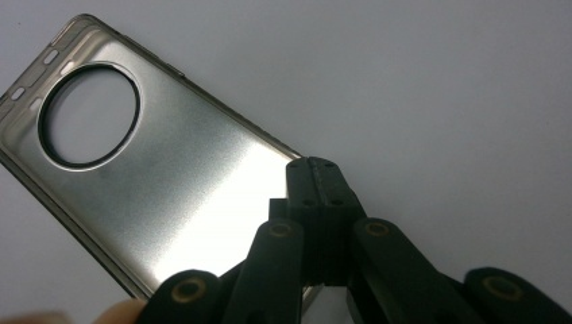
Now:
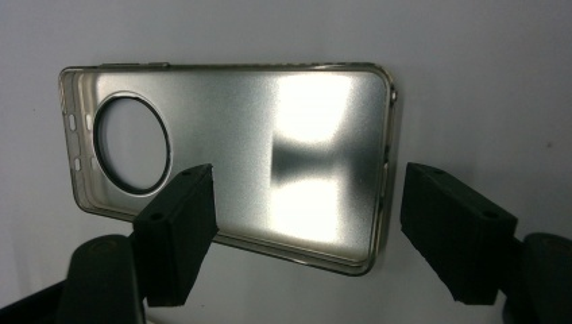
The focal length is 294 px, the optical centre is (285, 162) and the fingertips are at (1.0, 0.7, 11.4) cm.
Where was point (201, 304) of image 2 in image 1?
out of view
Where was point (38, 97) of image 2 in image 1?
[34, 14]
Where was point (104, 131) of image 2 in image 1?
[73, 85]
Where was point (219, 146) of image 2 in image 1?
[173, 170]
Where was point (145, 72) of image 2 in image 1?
[157, 67]
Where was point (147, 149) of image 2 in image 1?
[101, 129]
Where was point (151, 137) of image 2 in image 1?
[115, 121]
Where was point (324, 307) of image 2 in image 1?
out of view
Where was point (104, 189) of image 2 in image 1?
[22, 134]
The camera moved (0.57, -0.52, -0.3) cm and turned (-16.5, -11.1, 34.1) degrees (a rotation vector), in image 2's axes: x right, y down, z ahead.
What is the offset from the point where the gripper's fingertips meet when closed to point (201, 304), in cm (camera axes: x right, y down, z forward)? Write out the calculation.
Same point in image 1: out of view, so can't triangulate
Depth by eye ≈ 16.2 cm
Right of the camera = (x - centre x) * depth / focal length = (201 - 285) * 16.2 / 294 = -4.6 cm
Down from the camera = (y - centre y) * depth / focal length = (304 - 162) * 16.2 / 294 = 7.8 cm
Offset = (right, down, depth) - fingertips = (-4.6, 7.8, 16.2) - (1.0, 0.7, 11.4) = (-5.6, 7.1, 4.8) cm
If I closed now, would that point be between the fingertips? no
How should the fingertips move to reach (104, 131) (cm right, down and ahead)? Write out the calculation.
Same point in image 1: (73, 85)
Lens distortion: small, but the parallax is too slight for a reliable depth
Depth by eye ≈ 16.7 cm
Right of the camera = (x - centre x) * depth / focal length = (104 - 285) * 16.7 / 294 = -10.3 cm
Down from the camera = (y - centre y) * depth / focal length = (131 - 162) * 16.7 / 294 = -1.8 cm
Offset = (right, down, depth) - fingertips = (-10.3, -1.8, 16.7) - (1.0, 0.7, 11.4) = (-11.3, -2.5, 5.3) cm
If I closed now, would that point be between the fingertips? no
